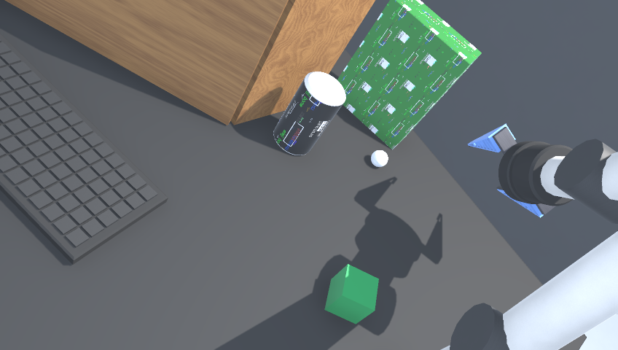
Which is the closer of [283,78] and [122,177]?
[122,177]

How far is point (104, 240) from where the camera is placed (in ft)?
1.661

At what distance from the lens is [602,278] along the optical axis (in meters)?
0.359

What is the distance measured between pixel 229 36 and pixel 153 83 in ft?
0.519

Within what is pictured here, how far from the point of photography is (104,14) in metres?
0.624

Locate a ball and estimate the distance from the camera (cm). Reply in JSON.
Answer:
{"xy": [379, 158], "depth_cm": 78.0}

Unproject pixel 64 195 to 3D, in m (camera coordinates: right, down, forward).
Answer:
(-0.267, 0.022, 0.510)

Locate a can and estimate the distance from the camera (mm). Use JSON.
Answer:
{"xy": [309, 113], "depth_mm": 660}

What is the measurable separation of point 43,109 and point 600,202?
63.1cm

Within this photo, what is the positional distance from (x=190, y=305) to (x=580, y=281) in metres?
0.381

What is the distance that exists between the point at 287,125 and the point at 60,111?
29.7cm

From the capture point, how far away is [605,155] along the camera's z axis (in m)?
0.461

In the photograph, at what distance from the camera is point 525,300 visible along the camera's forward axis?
16.43 inches

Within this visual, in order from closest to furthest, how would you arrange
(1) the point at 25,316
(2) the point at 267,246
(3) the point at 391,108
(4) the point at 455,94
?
(1) the point at 25,316 < (2) the point at 267,246 < (3) the point at 391,108 < (4) the point at 455,94

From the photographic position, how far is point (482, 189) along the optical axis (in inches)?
37.23

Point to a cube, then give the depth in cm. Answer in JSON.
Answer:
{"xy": [352, 294], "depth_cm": 56.6}

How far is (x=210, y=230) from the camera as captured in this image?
0.585 meters

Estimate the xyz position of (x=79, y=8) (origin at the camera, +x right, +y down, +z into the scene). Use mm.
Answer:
(-308, -223, 628)

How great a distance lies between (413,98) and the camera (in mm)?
778

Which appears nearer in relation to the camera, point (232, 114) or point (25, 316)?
point (25, 316)

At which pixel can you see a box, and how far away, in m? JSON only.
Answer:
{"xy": [404, 68], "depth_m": 0.764}
